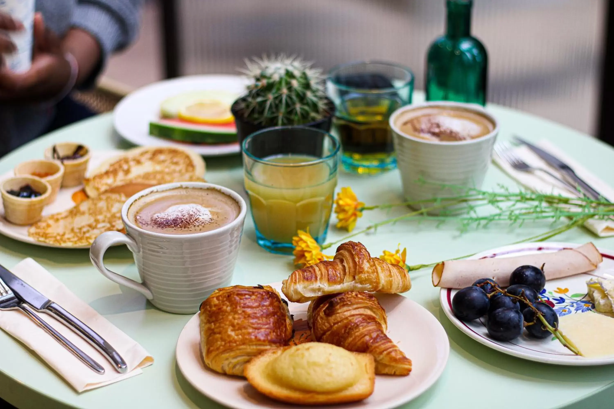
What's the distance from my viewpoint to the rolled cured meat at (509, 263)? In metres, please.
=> About 0.830 metres from the camera.
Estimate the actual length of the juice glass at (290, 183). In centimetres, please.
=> I'd say 11.5 centimetres.
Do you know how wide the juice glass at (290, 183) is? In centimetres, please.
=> Just about 8.2 centimetres.
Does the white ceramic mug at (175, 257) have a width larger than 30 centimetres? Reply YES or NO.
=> NO
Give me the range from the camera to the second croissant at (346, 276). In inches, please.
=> Close to 30.4 inches.
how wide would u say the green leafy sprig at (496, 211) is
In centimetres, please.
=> Best guess: 6.8 centimetres.
